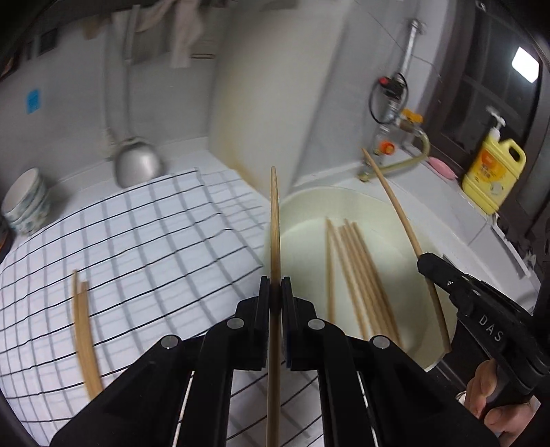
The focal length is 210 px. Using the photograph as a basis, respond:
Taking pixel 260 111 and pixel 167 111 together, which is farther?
pixel 167 111

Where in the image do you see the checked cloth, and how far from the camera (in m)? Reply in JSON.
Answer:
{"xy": [155, 248], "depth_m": 0.261}

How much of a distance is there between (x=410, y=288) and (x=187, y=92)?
0.566 metres

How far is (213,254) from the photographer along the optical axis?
0.903 feet

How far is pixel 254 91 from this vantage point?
308 millimetres

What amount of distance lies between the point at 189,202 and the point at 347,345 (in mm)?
332

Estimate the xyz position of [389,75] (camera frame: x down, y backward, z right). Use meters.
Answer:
(-0.351, -0.328, 0.260)

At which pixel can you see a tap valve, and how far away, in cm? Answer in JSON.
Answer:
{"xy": [388, 113], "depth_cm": 39.7}

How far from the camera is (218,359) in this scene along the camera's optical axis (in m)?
0.058

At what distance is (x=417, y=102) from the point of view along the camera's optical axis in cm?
36.1

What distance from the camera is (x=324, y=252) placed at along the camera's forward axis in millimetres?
292

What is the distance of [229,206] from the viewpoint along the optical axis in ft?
1.152

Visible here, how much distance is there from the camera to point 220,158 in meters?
0.455

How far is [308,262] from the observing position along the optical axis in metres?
0.275

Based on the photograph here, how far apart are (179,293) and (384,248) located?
0.322 m

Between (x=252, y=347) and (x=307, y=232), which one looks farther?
(x=307, y=232)

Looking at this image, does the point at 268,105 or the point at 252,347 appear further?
the point at 268,105

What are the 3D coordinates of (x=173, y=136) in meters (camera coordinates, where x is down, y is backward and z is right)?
(-0.215, -0.411, -0.233)

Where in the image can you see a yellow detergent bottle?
(494, 172)

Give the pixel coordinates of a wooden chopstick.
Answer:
(274, 223)

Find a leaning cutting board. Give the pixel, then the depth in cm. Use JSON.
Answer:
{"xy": [261, 86], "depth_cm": 29.3}

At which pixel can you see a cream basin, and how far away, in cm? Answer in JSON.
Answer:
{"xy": [302, 233], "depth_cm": 30.9}

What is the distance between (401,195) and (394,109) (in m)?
0.230
